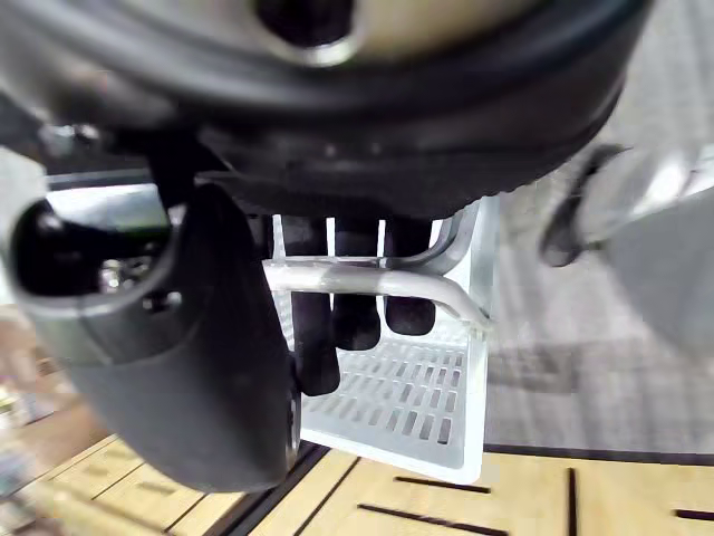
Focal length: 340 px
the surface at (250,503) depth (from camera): 64.1 centimeters.
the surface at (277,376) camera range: 7.1 centimeters.
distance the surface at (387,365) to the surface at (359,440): 8.2 centimeters.
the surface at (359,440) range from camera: 24.4 centimeters.
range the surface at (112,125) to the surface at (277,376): 5.1 centimeters.
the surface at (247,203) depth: 6.4 centimeters.
